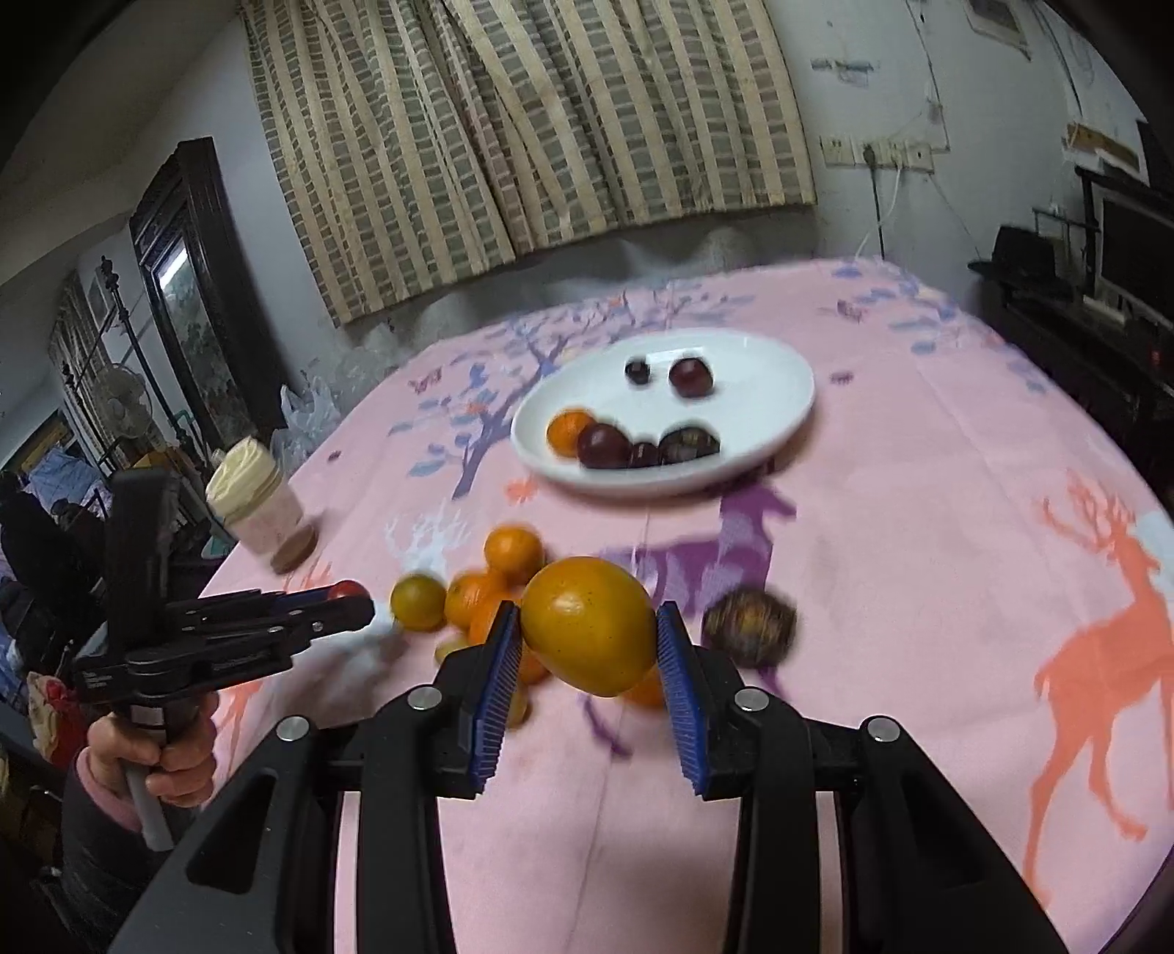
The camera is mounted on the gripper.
If objects were handed over in order from the top of the image to the bottom, which of the dark purple fruit @ x=605, y=448 or the orange-yellow fruit @ x=588, y=621 would be handed over last?
1. the orange-yellow fruit
2. the dark purple fruit

1.

If this image were a map with north pointing down, which of the orange-yellow fruit @ x=588, y=621 or the dark purple fruit @ x=605, y=448 would lie further north?
1. the orange-yellow fruit
2. the dark purple fruit

1.

